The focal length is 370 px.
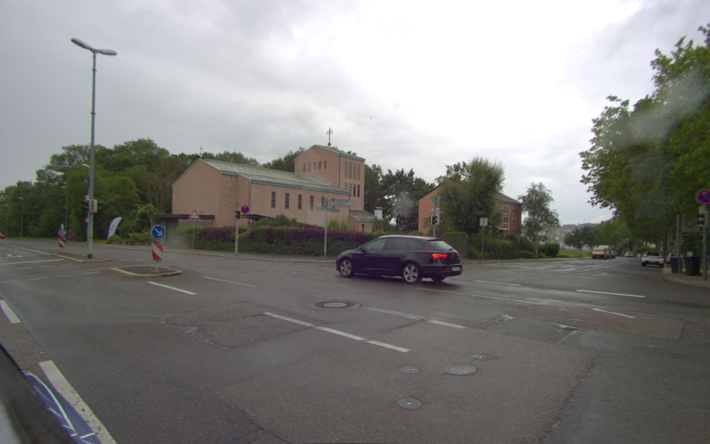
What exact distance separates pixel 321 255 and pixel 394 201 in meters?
53.1

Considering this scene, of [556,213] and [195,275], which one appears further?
[556,213]

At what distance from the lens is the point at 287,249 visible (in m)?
23.8

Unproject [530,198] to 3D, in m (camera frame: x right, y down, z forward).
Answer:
(24.12, -2.90, 49.28)

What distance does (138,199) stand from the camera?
6313cm

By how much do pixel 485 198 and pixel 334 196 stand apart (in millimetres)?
34481

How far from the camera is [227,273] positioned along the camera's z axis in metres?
13.8

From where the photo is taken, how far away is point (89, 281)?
11748 mm

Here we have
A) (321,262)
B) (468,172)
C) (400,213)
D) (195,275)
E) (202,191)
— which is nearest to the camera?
(195,275)

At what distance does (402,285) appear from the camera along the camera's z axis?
1119cm

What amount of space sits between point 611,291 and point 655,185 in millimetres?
11404

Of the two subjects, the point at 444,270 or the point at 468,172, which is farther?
the point at 468,172

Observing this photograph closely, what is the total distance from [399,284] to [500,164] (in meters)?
23.3

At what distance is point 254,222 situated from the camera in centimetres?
4790

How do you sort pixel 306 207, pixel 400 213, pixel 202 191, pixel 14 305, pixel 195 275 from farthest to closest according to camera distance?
pixel 400 213
pixel 306 207
pixel 202 191
pixel 195 275
pixel 14 305

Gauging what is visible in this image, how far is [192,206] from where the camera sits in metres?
55.6

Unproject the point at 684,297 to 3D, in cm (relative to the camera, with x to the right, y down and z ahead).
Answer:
(851, 189, 936)

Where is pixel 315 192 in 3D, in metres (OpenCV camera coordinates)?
(-5.44, -4.50, 59.50)

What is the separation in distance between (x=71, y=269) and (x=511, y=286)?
17392mm

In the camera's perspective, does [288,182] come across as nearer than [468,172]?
No

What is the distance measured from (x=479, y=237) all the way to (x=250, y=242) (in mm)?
18276

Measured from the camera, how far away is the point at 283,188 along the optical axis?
54541 mm

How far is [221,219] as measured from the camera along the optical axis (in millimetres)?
50574
